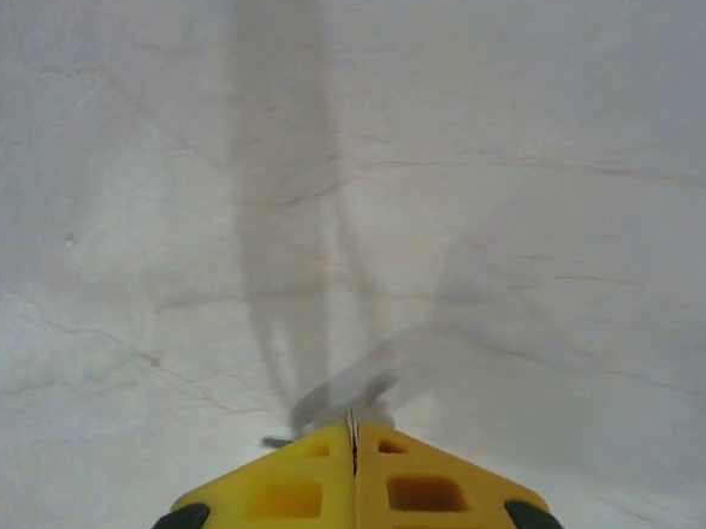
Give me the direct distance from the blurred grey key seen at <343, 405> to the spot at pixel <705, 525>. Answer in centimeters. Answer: Approximately 9.5cm
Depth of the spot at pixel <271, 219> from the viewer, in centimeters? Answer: Approximately 14.5cm
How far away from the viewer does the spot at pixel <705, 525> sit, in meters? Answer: Approximately 0.114m
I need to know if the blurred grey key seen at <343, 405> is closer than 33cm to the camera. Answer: Yep
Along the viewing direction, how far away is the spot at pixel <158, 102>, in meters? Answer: Approximately 0.157m
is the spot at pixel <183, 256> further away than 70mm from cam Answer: Yep
